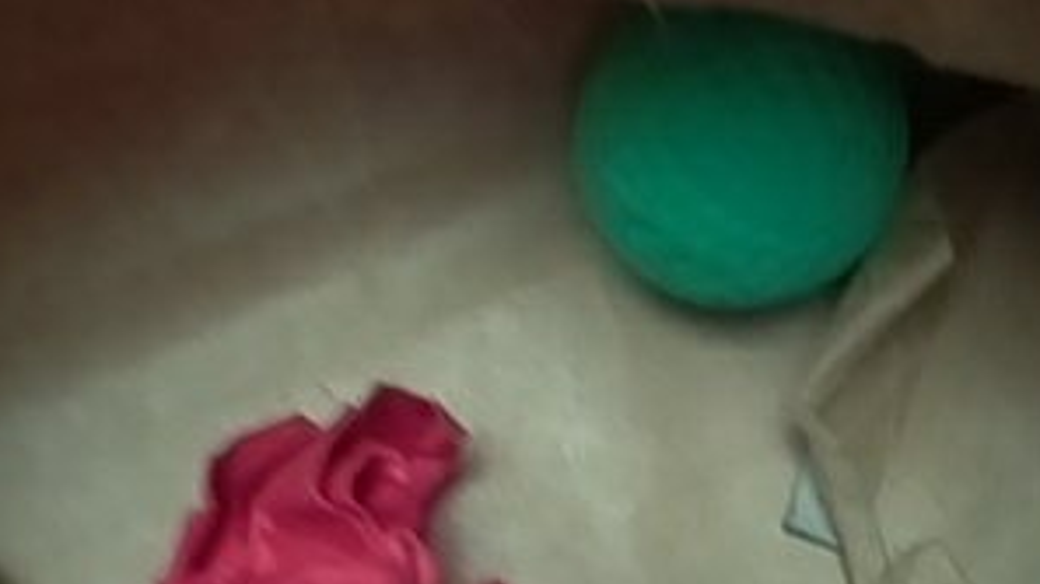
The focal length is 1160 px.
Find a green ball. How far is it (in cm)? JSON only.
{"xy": [737, 134], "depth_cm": 14.5}
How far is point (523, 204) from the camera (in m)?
0.176
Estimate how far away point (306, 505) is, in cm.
13.7
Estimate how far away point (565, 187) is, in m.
0.177
